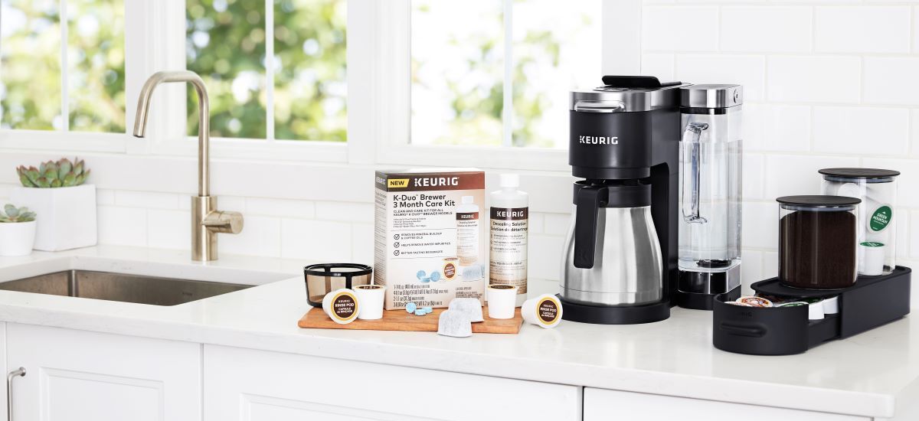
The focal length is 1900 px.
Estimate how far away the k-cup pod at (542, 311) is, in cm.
266.1
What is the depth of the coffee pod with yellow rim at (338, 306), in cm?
266.3
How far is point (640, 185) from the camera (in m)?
2.714
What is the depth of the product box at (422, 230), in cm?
272.3
